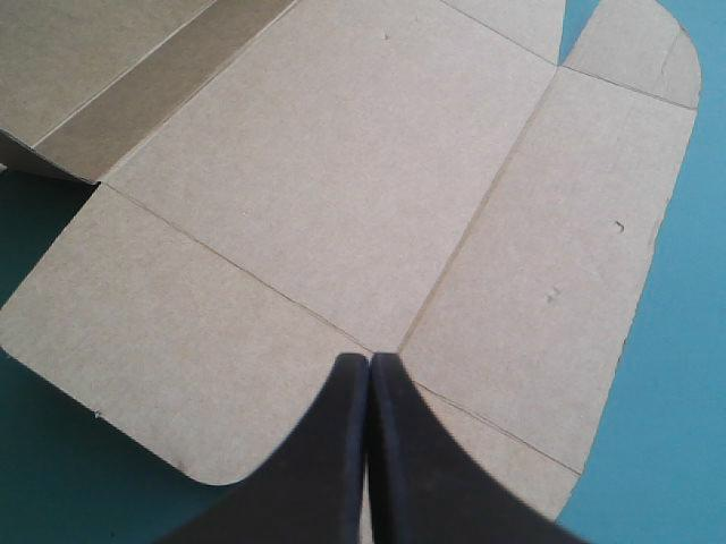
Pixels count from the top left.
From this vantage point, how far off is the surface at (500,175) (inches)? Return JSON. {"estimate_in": 14.2}
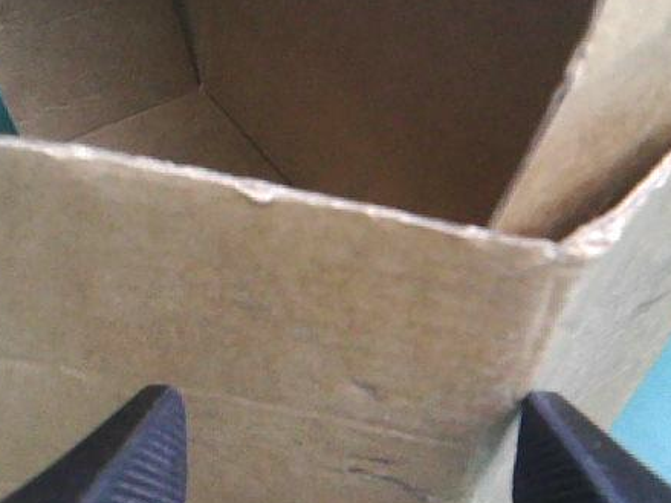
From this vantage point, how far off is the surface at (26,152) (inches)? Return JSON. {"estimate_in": 4.3}
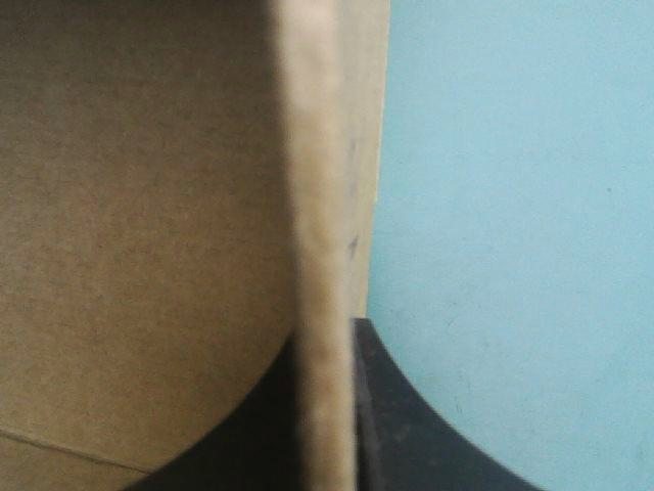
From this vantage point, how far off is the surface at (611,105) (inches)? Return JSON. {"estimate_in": 13.0}
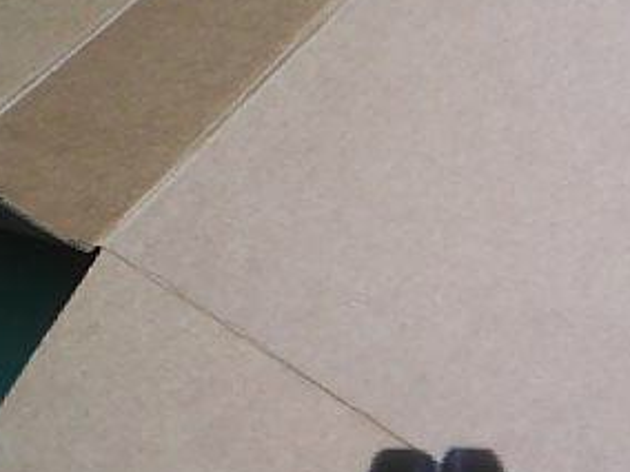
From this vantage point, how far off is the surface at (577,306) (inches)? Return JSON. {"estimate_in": 13.3}
